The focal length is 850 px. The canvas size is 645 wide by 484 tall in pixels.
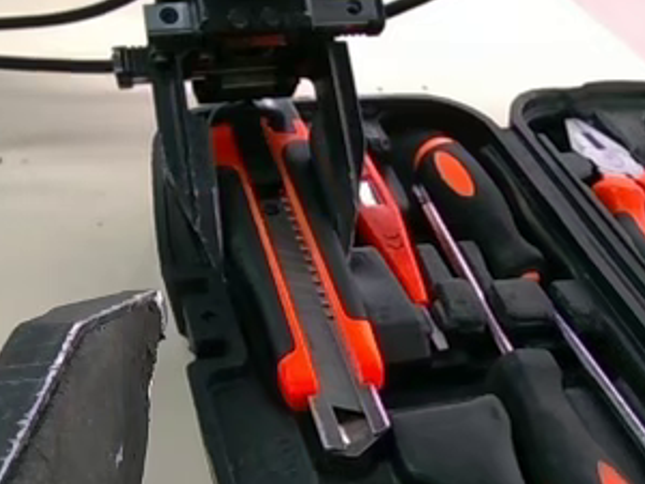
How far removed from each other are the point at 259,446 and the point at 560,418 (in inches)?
3.29

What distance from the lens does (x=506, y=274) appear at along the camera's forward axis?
0.950 ft

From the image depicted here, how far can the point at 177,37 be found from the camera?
0.846 ft

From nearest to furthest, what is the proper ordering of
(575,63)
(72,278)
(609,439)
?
(609,439), (72,278), (575,63)

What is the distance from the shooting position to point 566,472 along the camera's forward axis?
218 millimetres

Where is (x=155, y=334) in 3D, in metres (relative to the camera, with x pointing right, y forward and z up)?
(-0.020, 0.105, -0.011)

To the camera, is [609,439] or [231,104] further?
[231,104]

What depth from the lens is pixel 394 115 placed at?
0.370 metres

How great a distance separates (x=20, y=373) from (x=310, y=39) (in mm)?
209

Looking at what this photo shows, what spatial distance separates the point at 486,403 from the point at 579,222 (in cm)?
10.4

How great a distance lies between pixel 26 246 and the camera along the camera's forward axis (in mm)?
310

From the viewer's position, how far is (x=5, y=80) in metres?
0.405

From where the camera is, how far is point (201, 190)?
0.866ft

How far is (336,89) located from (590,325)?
0.368 feet

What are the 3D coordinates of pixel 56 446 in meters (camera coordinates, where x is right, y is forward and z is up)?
(-0.021, 0.068, -0.016)

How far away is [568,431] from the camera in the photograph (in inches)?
9.00

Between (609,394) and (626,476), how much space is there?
3.3 cm

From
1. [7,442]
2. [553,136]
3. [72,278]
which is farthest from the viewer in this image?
[553,136]

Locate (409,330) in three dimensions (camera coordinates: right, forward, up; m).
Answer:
(0.027, 0.259, -0.027)

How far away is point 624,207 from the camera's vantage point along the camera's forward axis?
323 mm

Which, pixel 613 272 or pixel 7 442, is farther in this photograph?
pixel 613 272

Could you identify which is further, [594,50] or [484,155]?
[594,50]

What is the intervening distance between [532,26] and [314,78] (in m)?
0.284
